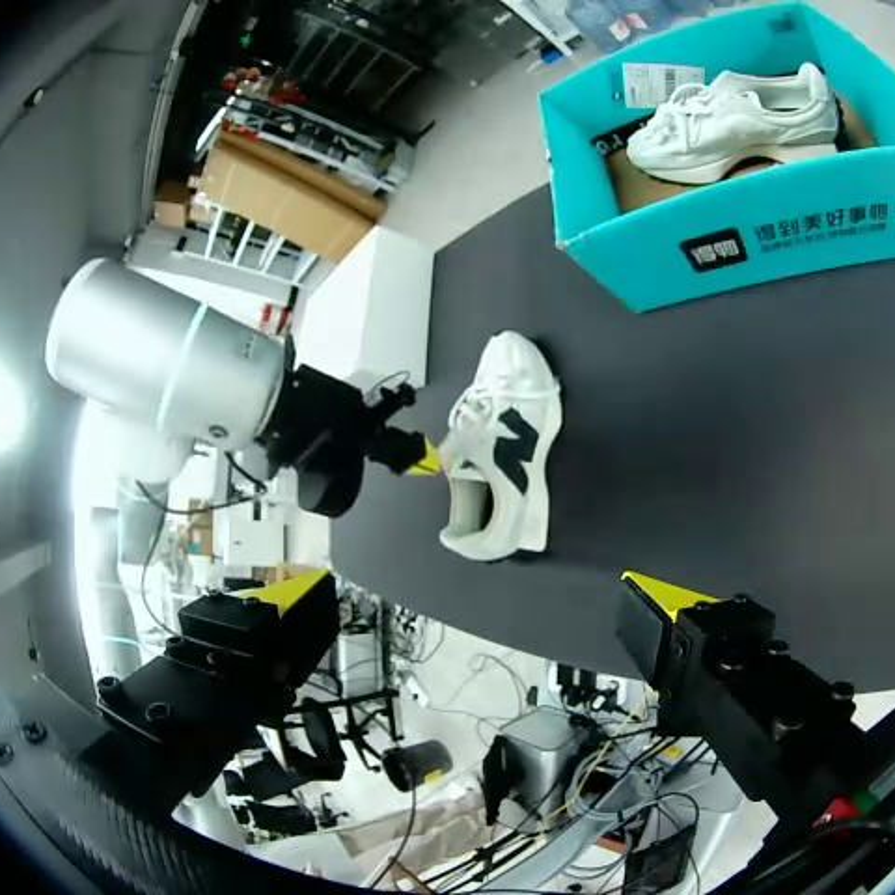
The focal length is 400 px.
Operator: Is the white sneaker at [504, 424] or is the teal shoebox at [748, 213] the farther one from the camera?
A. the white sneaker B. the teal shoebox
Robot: A. the white sneaker
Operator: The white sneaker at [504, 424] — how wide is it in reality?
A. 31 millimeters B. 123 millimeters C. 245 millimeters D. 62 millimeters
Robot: B. 123 millimeters
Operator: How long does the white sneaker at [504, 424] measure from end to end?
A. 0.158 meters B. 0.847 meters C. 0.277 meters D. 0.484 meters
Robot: C. 0.277 meters
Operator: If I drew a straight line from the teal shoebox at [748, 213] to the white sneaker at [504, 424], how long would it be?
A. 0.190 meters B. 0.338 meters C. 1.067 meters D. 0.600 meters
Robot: B. 0.338 meters
